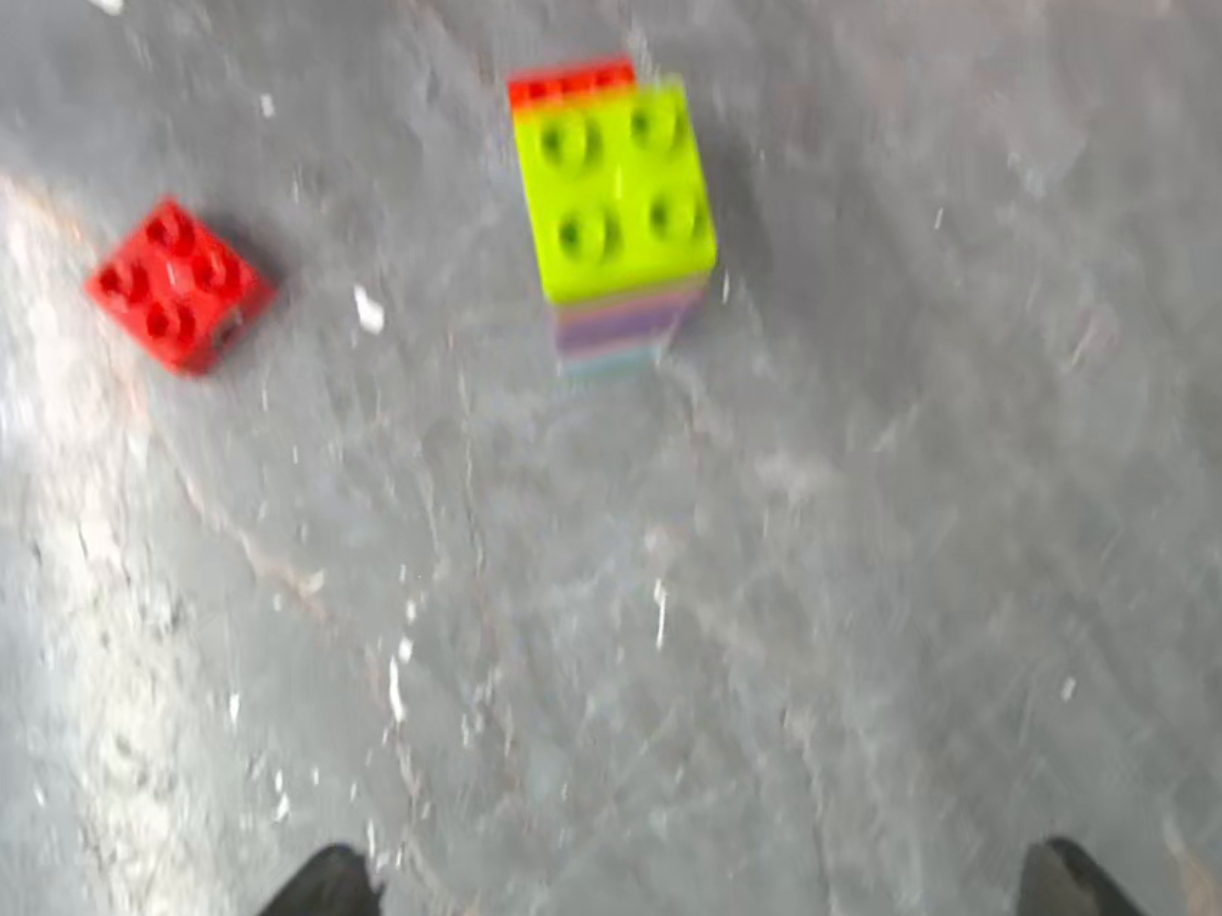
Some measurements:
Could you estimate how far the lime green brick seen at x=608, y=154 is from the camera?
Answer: Maybe 17.3 cm.
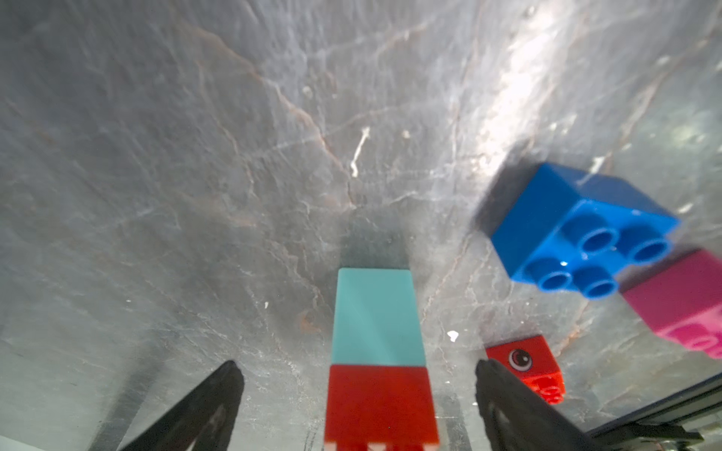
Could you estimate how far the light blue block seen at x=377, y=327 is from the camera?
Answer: Maybe 8.9 cm.
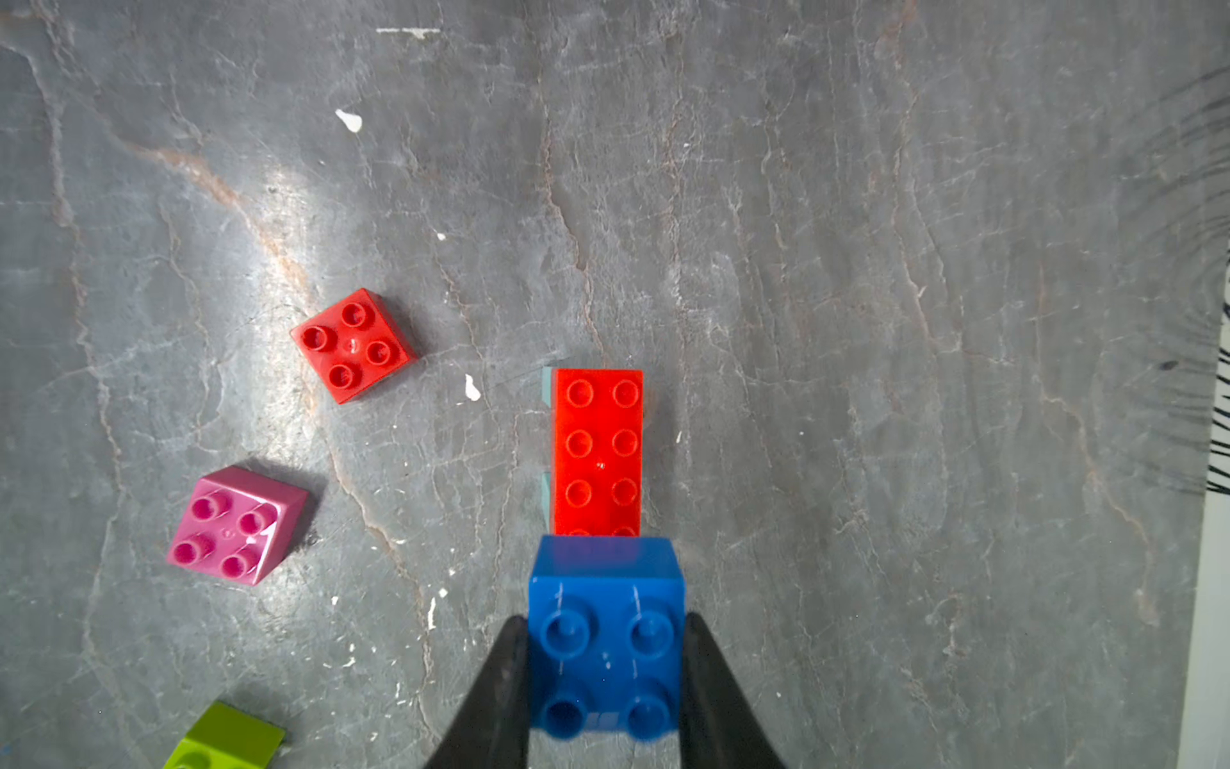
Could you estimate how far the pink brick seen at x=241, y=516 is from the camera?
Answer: Maybe 16.0 cm.
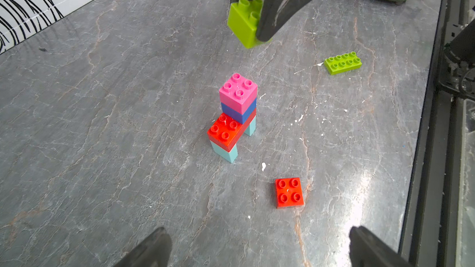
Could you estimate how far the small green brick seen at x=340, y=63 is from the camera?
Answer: Maybe 35.5 cm.
